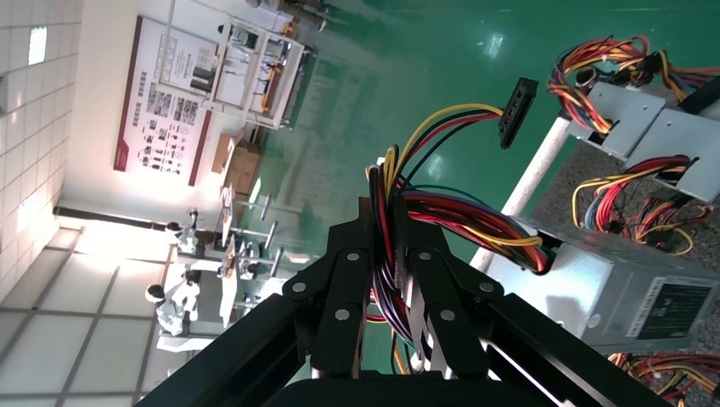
**Question:** Camera-to-spot at <593, 158> range (cm)? Round it. Just the number.
**Answer:** 57

**Question:** does the spot at <594, 170> exceed 20 cm in distance from the camera
Reply YES or NO.
**Answer:** YES.

**Question:** What depth does the camera see the spot at <677, 378> at (cm)? Round it. Just the number.
**Answer:** 34

